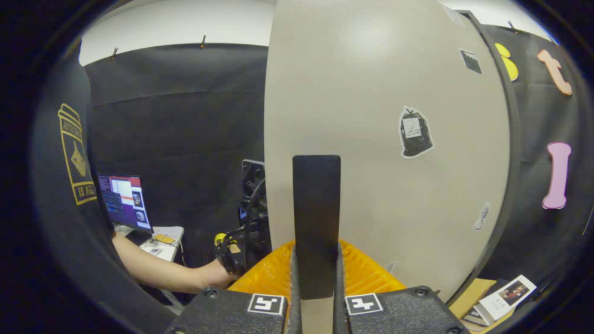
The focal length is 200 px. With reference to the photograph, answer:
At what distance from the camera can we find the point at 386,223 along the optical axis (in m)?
0.155

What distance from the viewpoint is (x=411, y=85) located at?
0.474 feet

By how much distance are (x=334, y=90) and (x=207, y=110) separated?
713 mm

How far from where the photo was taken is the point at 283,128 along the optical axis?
15.0 centimetres

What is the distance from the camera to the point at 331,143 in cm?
15.0

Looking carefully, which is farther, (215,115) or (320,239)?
(215,115)

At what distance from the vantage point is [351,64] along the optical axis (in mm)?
144

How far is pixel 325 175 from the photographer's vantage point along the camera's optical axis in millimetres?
115

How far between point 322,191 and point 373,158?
66mm

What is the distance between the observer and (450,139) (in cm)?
14.9

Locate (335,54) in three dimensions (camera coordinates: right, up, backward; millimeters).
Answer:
(33, 117, -143)

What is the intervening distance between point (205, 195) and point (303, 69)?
0.728 m

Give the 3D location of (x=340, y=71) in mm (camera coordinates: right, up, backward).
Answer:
(36, 95, -145)

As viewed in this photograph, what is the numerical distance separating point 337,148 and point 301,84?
0.069 m

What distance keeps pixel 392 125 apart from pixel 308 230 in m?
0.120

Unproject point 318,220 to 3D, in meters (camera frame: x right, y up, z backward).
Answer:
(0.013, -0.038, -0.113)

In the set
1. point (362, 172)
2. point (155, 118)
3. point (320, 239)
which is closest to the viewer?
point (320, 239)

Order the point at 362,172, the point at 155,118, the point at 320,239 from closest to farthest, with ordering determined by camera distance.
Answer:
the point at 320,239
the point at 362,172
the point at 155,118

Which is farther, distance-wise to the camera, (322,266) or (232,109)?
(232,109)

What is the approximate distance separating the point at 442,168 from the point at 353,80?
13.1 centimetres

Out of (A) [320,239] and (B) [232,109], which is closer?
(A) [320,239]

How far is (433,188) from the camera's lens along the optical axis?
154 mm

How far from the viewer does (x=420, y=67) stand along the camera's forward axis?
0.463ft
